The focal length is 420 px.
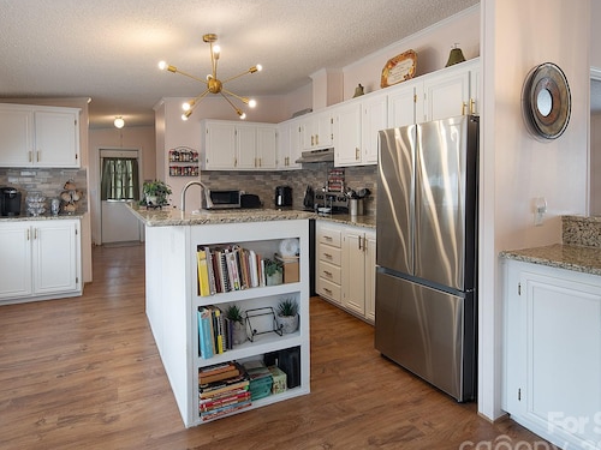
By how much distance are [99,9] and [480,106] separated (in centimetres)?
251

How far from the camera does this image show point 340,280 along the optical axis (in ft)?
13.8

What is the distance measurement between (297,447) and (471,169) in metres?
1.75

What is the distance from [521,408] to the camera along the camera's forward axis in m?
2.22

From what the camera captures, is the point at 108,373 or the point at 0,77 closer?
the point at 108,373

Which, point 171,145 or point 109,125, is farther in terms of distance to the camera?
point 109,125

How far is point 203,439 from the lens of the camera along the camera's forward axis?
6.94 ft

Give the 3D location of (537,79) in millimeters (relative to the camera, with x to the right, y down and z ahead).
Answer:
(1294, -794, 2319)

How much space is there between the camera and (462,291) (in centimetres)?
243

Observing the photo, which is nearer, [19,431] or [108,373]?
[19,431]

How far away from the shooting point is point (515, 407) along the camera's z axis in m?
2.25

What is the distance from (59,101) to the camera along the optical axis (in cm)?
522

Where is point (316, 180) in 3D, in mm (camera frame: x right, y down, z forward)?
(208, -583, 5480)

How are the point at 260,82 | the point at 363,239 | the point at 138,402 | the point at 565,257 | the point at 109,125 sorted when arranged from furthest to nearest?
the point at 109,125, the point at 260,82, the point at 363,239, the point at 138,402, the point at 565,257

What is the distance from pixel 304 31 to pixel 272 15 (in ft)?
1.55

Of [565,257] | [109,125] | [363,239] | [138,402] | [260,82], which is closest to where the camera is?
[565,257]

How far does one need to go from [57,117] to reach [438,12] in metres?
4.26

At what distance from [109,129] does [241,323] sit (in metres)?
7.58

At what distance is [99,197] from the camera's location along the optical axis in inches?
334

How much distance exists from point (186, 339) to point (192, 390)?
0.29m

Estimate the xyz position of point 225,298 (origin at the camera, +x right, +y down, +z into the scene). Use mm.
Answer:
(-423, 412, 2322)

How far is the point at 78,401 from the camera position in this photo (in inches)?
97.3

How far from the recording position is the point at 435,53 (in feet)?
11.7
